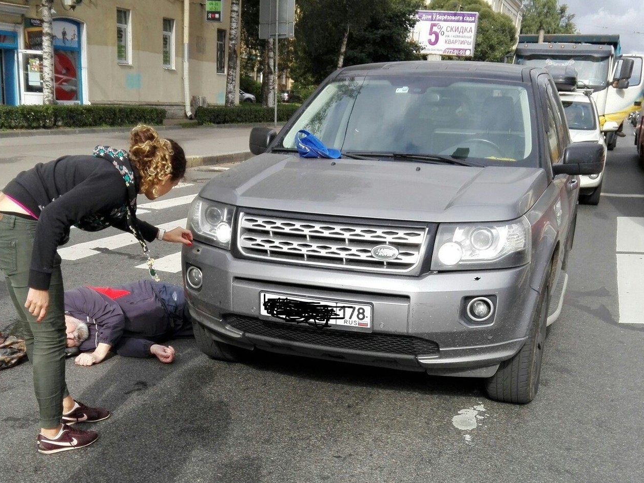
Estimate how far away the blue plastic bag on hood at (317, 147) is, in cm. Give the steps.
Edge pixels: (297, 131), (339, 157)
Physical span ≈ 31.2 cm
Span in pixels = √((339 − 297)² + (157 − 131)²) = 49 px
Focal length ≈ 760 px
Distance = focal length × physical span ÷ span in pixels = 760 × 31.2 ÷ 49 = 483.9 cm
